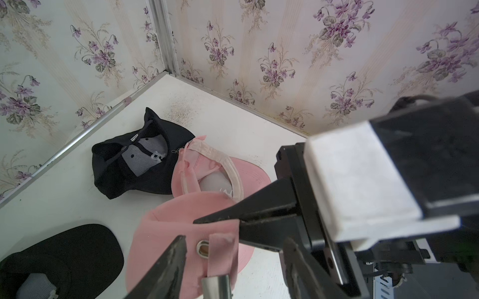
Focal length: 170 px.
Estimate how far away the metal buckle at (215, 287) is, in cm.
10.3
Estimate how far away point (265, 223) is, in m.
0.114
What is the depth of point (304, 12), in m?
0.410
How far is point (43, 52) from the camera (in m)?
0.376
